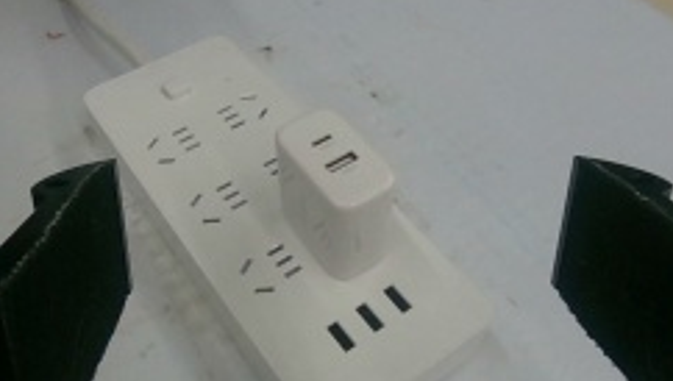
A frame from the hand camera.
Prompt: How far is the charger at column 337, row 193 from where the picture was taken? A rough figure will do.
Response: About 21 cm

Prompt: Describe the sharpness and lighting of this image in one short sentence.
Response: The image is slightly blurry and dimly lit, with muted colours.

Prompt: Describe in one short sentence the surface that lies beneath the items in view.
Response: It is a pale, whitish surface with a few small dark marks.

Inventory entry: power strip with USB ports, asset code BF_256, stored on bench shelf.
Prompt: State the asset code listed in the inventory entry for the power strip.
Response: BF_256

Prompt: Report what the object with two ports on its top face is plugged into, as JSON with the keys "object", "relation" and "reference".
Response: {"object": "white charger", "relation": "plugged into", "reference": "white power strip"}

